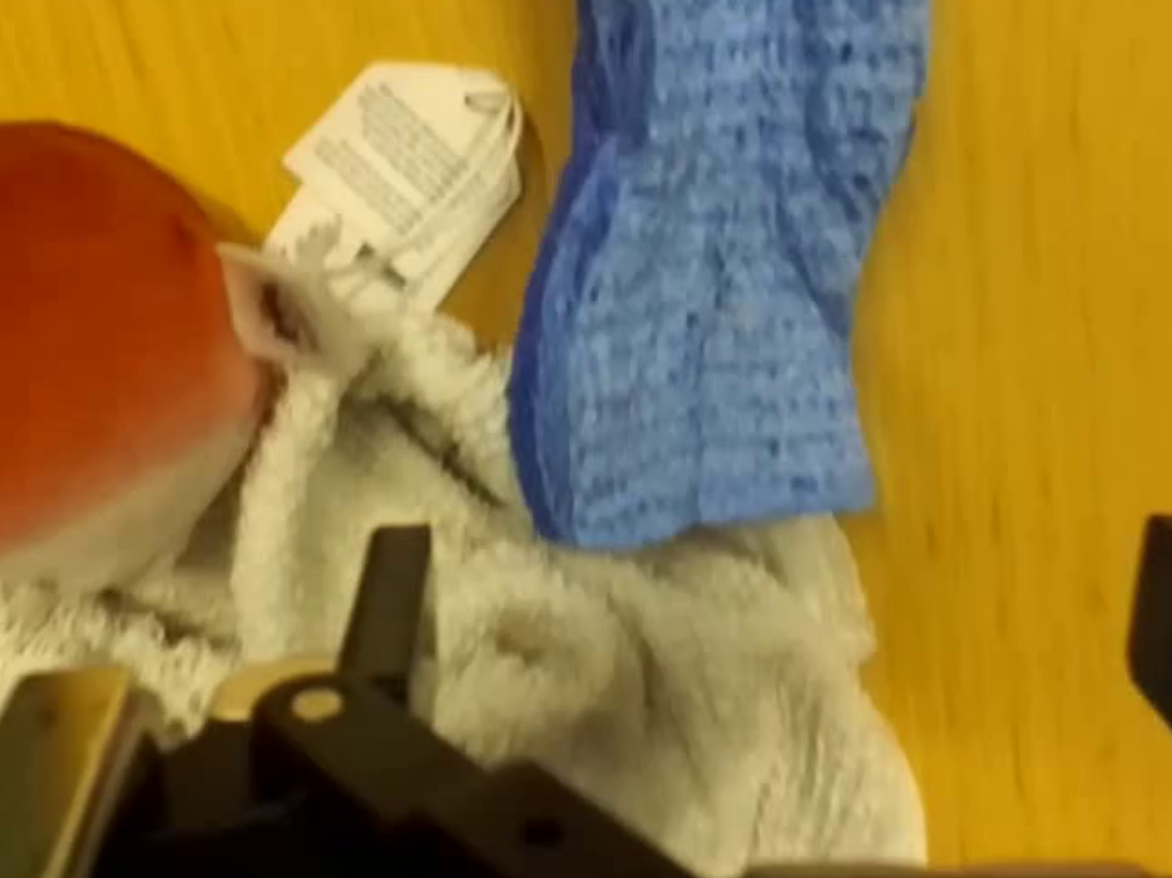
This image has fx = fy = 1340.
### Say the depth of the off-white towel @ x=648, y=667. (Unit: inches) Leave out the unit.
10.2

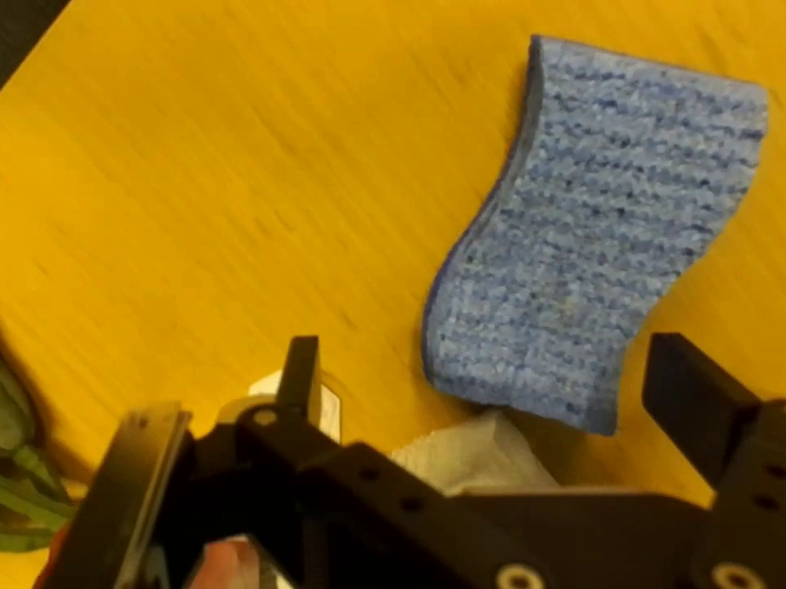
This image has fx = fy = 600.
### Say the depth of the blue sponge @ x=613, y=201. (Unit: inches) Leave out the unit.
6.6

